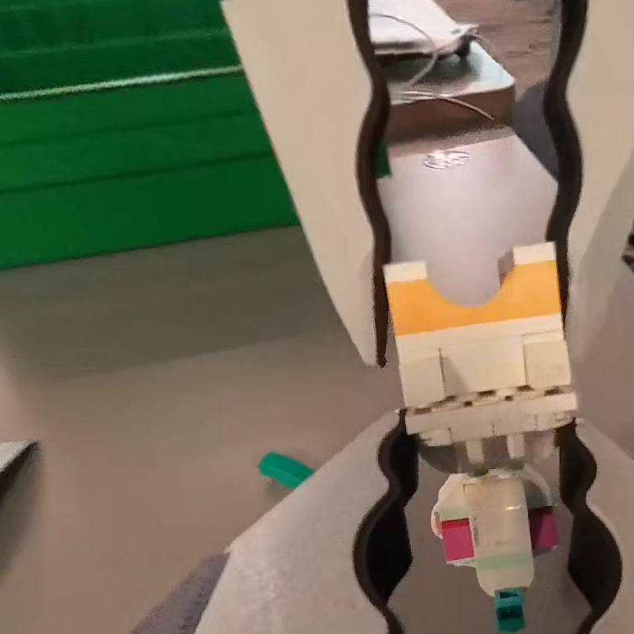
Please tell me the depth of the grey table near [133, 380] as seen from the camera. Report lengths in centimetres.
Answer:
36.9 cm
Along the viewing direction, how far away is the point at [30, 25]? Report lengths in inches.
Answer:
24.2 in
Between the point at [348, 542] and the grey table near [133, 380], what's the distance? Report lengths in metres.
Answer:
0.290 m
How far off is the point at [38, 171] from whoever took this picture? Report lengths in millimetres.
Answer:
457 mm
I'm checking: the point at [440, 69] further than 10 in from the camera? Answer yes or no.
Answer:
yes
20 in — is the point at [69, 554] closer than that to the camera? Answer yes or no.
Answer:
yes
